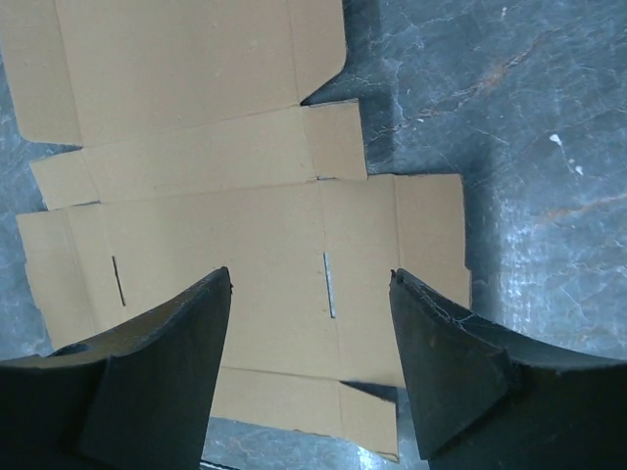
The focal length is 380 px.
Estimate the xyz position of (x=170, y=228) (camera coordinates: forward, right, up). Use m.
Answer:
(0.380, -0.142, 0.008)

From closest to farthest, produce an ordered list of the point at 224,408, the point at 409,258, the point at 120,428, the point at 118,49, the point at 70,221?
the point at 120,428 → the point at 409,258 → the point at 118,49 → the point at 224,408 → the point at 70,221

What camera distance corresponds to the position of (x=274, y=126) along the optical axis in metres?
0.309

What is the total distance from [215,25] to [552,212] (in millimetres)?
290

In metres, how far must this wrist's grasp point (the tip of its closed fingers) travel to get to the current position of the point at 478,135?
0.178

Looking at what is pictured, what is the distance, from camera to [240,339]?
14.90 inches

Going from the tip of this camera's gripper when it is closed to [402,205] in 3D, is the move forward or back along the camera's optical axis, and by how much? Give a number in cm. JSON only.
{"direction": "forward", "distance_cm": 13.1}

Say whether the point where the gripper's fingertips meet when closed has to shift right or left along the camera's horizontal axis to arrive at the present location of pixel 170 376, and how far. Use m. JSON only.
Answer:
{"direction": "left", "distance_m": 0.031}

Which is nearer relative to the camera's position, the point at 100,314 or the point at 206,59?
the point at 206,59

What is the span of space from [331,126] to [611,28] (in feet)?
0.566

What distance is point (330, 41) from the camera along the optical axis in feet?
0.908

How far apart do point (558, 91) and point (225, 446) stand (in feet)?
1.493

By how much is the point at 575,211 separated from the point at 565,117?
60mm

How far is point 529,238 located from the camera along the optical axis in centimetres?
25.9

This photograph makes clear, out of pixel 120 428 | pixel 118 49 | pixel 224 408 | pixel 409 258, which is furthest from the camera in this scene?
pixel 224 408

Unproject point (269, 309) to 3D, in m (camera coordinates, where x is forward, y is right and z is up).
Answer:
(0.356, -0.040, -0.069)

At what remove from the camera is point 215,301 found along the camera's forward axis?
0.407ft

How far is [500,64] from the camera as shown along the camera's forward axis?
24.3 centimetres

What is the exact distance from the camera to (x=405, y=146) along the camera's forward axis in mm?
277

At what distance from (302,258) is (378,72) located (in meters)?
0.159

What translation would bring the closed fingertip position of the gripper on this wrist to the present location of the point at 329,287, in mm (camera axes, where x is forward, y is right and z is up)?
(177, 16, -27)

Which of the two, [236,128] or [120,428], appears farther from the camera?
[236,128]

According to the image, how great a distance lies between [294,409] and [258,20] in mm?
348

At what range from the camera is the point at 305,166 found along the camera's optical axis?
309 millimetres

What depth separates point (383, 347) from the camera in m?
0.321

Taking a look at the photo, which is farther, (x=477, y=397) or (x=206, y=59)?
(x=206, y=59)

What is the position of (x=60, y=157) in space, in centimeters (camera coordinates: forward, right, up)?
(39.4, -26.3, 8.2)
